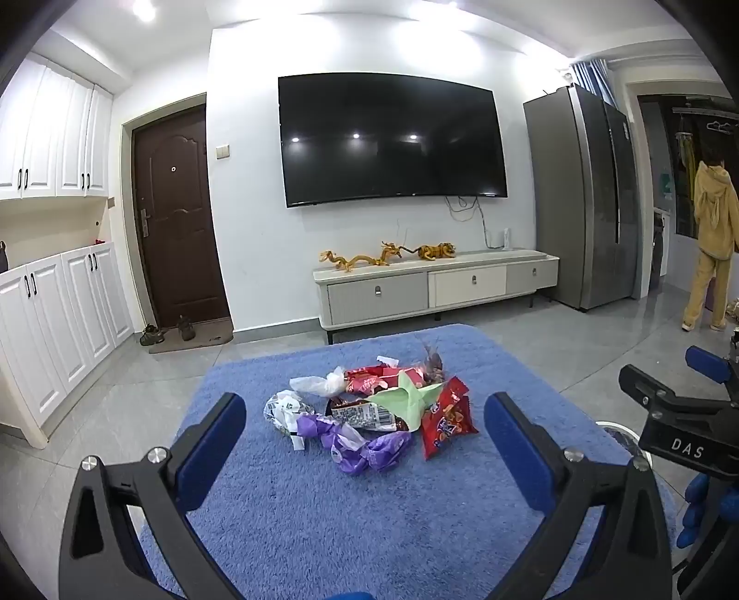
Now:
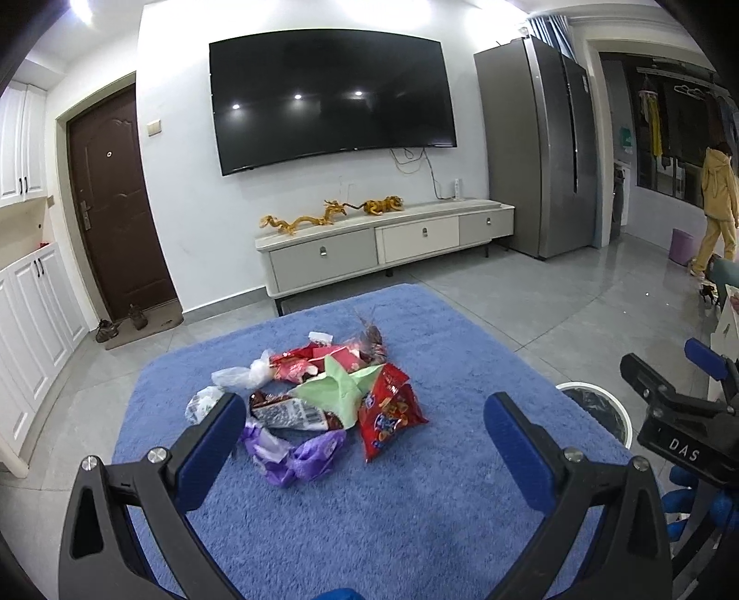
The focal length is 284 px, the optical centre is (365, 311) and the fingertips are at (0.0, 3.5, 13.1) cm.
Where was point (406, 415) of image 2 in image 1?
[461, 424]
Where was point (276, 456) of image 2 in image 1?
[355, 444]
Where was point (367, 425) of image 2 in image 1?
[430, 427]
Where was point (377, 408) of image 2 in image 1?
[441, 413]
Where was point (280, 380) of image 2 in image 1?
[352, 391]
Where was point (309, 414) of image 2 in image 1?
[382, 416]
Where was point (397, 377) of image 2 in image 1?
[459, 389]
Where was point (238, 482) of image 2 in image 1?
[309, 470]
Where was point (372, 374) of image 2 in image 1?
[436, 389]
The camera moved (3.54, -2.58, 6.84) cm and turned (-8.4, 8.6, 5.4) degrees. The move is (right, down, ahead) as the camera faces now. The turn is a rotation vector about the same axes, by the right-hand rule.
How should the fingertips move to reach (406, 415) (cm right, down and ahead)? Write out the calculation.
Match in image 1: (461, 424)
Lens distortion: too large to triangulate
Estimated depth ≈ 26.8 cm
Right of the camera ≈ 4.1 cm
Down from the camera ≈ 10.4 cm
Offset = (right, down, depth) − fingertips = (4.1, 10.4, 26.8) − (0.0, 3.5, 13.1) = (4.1, 6.9, 13.7) cm
Between the fingers? no
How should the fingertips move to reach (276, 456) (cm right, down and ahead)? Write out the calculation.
Match in image 1: (355, 444)
Lens distortion: too large to triangulate
Estimated depth ≈ 21.0 cm
Right of the camera ≈ -7.5 cm
Down from the camera ≈ 12.3 cm
Offset = (right, down, depth) − fingertips = (-7.5, 12.3, 21.0) − (0.0, 3.5, 13.1) = (-7.5, 8.8, 7.9) cm
Between the fingers? no
